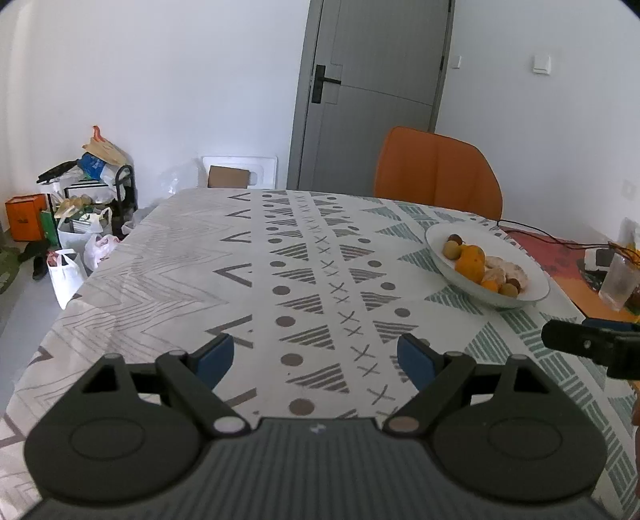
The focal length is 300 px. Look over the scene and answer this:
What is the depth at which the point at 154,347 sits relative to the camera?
221 mm

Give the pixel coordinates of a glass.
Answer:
[617, 280]

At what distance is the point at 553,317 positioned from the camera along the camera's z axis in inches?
13.18

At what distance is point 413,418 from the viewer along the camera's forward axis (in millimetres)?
62

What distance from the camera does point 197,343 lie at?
236 mm

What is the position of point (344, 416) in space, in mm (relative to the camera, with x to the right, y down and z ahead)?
(19, 108, 198)

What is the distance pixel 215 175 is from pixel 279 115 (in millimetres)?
512

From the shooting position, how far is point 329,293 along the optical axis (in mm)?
324

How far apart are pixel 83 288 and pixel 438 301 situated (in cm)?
41.2

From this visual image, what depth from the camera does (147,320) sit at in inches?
9.66

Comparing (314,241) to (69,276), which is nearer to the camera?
(314,241)

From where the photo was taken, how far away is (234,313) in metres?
0.276

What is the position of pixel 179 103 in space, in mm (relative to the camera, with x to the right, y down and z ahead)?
(-808, -954, 1406)

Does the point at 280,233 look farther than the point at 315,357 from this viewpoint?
Yes

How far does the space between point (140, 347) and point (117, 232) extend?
5.357 feet

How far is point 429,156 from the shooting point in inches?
33.58

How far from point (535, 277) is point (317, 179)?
1547mm

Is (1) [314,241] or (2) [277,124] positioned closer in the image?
(1) [314,241]
